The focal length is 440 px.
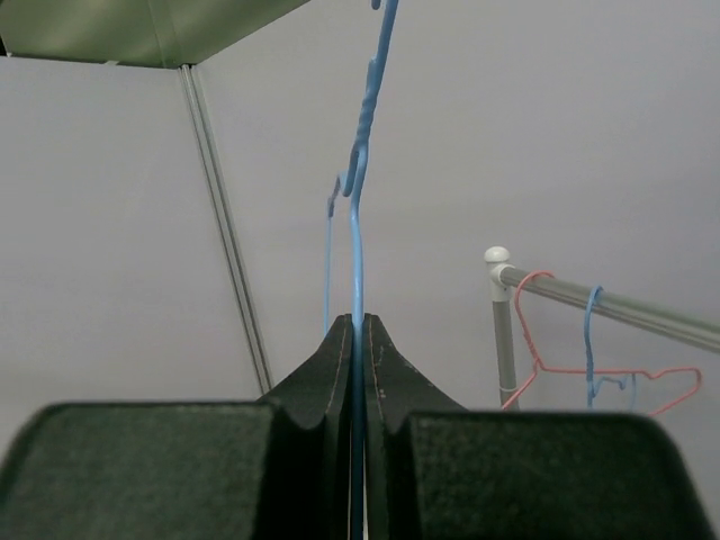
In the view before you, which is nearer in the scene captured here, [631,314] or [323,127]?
[631,314]

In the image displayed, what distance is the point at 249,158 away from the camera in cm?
93.7

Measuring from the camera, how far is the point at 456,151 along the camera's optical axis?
658 mm

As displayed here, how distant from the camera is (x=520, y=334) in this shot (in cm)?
66.8

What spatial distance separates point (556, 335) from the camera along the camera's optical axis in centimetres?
63.6

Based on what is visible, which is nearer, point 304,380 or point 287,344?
point 304,380

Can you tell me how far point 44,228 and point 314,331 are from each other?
52.7 centimetres

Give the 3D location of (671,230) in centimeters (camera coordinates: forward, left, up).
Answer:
(52.1, -37.1, 5.5)

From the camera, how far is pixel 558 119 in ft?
1.852

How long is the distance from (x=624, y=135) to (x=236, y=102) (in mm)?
730

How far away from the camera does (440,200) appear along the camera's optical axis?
27.33 inches

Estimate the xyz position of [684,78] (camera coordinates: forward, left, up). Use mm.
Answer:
(480, -357, 218)

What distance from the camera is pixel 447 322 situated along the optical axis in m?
0.741

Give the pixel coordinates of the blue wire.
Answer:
(358,248)

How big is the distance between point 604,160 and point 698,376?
11.41 inches

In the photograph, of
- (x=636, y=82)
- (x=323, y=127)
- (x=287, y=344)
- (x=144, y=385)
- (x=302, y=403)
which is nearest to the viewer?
(x=302, y=403)

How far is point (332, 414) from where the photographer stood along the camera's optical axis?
7.1 cm

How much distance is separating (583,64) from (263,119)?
1.933 feet
